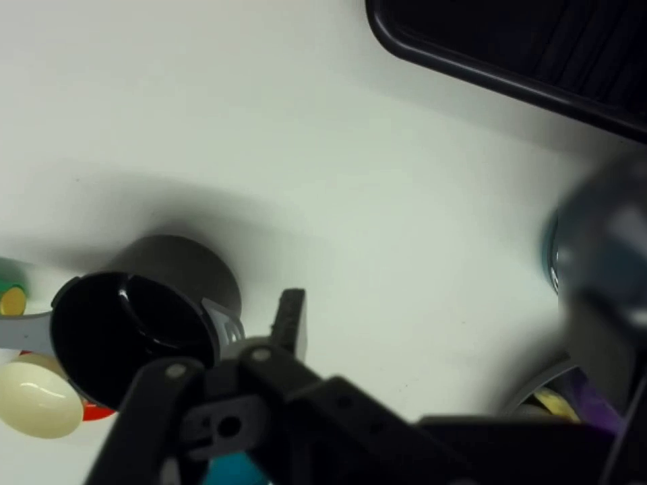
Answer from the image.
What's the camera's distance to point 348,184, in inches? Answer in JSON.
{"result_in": 14.5}
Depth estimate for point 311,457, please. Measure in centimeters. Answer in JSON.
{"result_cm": 9.8}
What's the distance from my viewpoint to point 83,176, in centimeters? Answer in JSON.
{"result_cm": 38.1}
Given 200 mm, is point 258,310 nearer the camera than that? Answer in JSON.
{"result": false}
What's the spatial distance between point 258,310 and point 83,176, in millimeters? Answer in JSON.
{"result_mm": 171}
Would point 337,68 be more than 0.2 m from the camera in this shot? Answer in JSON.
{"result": true}
